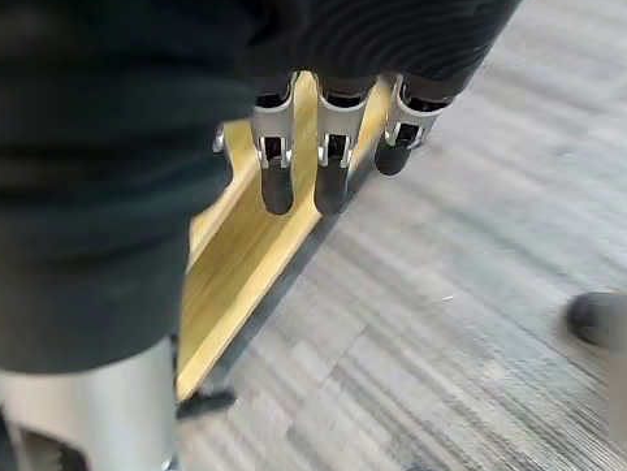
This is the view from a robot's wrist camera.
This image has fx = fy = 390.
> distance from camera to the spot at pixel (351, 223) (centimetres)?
About 63.4 centimetres.
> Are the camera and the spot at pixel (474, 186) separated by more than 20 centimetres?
Yes.
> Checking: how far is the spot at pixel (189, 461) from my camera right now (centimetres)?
About 66.3 centimetres.
